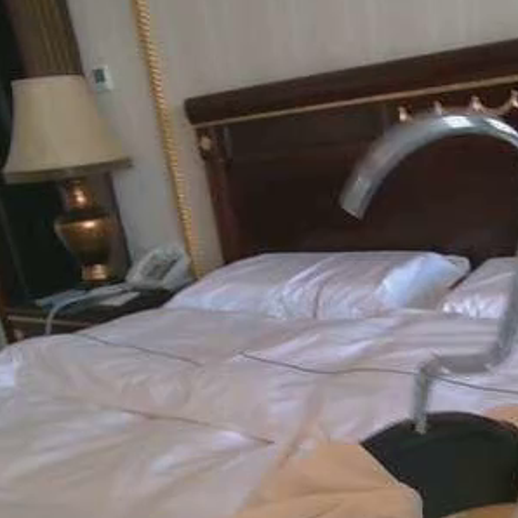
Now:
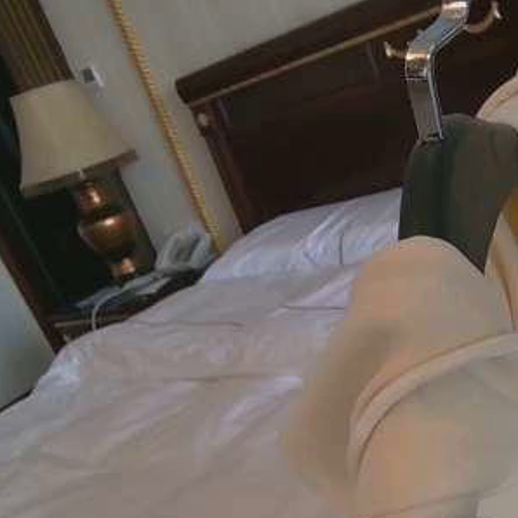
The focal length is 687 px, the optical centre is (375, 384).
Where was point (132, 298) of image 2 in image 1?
[95, 306]
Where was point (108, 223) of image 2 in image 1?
[87, 225]
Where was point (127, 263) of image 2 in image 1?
[99, 269]
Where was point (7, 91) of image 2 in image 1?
[13, 74]
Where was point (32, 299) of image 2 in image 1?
out of view
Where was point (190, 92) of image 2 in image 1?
[198, 114]
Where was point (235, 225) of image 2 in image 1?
[217, 253]
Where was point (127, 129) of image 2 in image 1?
[127, 136]
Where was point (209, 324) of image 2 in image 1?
[163, 355]
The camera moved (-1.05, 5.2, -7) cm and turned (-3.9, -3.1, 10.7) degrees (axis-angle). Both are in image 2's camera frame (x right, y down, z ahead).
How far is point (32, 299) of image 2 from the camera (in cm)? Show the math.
In image 1: out of view, so can't triangulate
Depth by eye ~ 362.4 cm
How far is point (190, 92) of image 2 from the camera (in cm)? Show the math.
In image 1: (198, 114)
Lens distortion: small
With the camera's turn undone = (198, 114) rotated by (3.9, 3.1, -10.7) degrees = (181, 98)
Parallax in x = 181 - 190 = -9 px, too small to triangulate
Depth by eye ~ 230.1 cm
